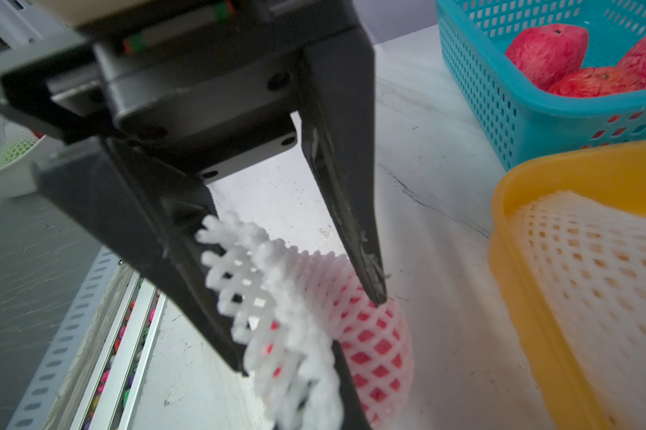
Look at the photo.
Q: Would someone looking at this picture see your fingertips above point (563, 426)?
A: Yes.
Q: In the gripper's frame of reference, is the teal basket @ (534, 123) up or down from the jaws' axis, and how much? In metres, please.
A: 0.065 metres up.
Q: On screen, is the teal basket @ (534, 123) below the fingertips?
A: No.
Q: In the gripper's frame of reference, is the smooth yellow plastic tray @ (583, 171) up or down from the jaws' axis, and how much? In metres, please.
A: 0.037 metres up.
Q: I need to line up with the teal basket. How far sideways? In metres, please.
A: 0.149 metres to the right.
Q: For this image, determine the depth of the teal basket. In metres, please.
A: 0.172 metres.
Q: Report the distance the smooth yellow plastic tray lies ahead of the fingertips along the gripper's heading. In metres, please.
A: 0.103 metres.
